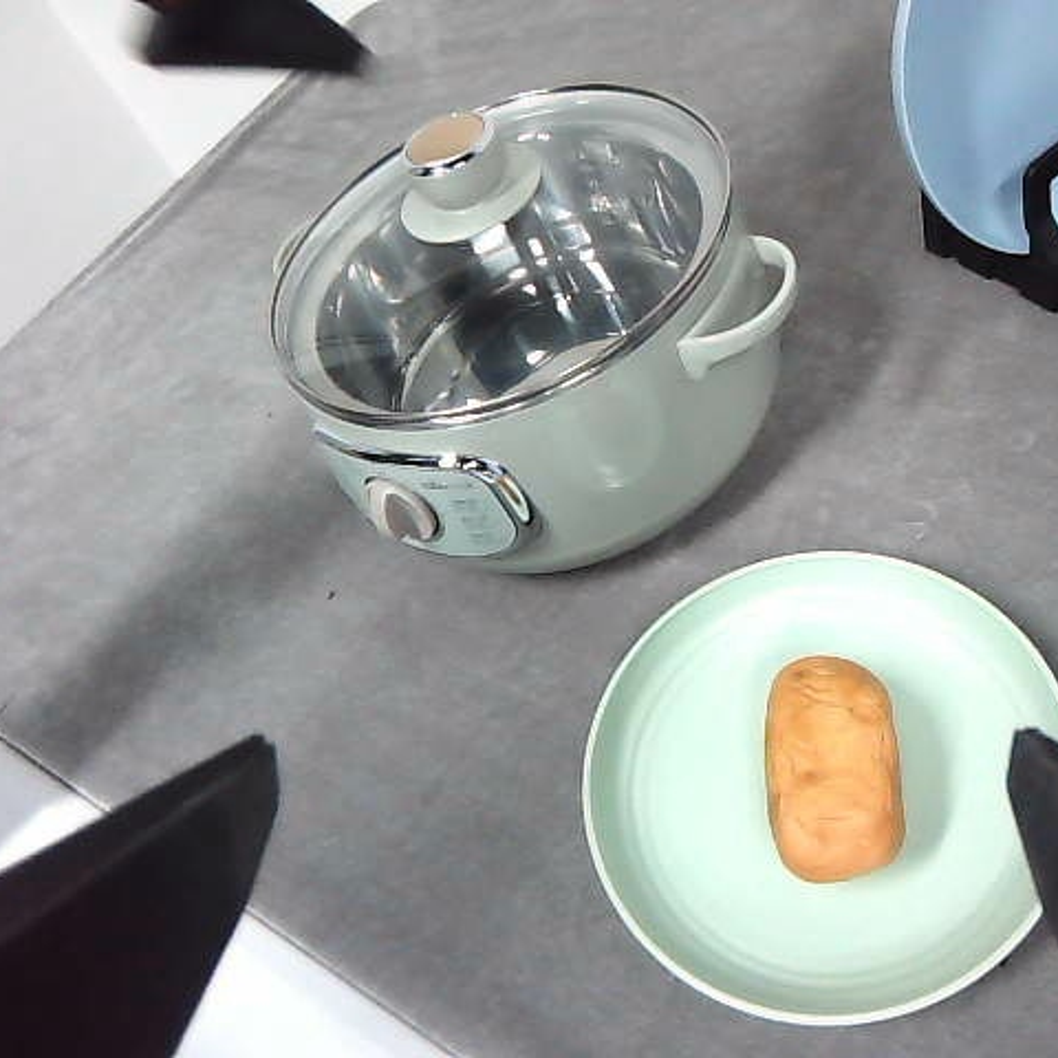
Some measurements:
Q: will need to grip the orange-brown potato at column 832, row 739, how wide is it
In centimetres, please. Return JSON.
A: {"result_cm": 4.9}
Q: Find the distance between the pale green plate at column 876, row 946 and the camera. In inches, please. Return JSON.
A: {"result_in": 14.8}
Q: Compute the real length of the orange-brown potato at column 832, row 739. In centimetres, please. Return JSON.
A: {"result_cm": 8.6}
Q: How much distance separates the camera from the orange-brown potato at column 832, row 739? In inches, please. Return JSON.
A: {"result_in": 15.0}
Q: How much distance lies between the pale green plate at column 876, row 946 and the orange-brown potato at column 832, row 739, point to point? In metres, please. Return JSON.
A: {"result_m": 0.078}
